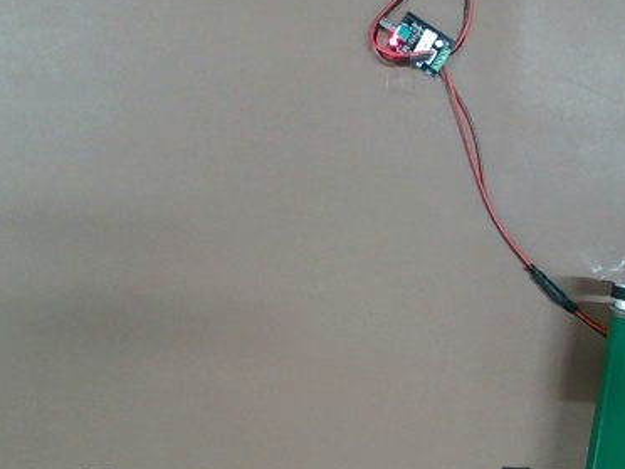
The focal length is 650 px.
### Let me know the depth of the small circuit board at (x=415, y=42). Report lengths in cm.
Somewhere near 54.2 cm.

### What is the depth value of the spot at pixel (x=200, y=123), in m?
Roughly 0.569 m from the viewpoint.

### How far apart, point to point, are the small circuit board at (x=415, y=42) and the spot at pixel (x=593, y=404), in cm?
Best guess: 36.7 cm.

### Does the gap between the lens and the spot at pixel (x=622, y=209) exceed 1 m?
No.

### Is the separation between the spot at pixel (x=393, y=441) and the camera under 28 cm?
No.

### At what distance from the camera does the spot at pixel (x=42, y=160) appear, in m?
Estimated at 0.579 m.

